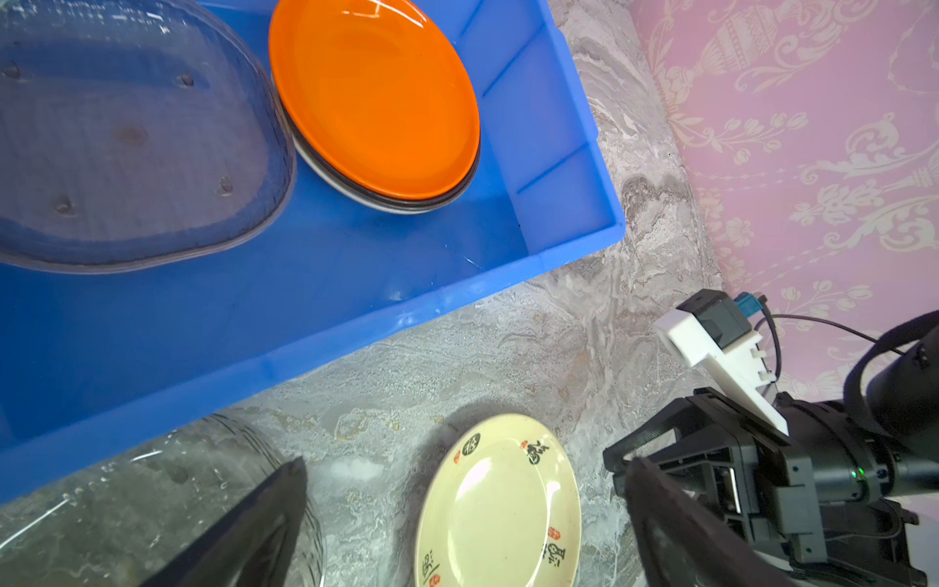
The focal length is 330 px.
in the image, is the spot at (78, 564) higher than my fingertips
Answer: no
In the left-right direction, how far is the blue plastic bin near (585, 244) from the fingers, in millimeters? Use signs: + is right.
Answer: 82
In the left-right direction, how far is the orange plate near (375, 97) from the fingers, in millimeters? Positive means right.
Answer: -65
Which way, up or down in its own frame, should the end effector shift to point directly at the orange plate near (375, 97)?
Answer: up
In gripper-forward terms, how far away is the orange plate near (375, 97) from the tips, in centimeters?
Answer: 20.7
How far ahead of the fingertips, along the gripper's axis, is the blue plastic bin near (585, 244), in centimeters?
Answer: 15.3
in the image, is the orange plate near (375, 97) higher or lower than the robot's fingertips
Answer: higher
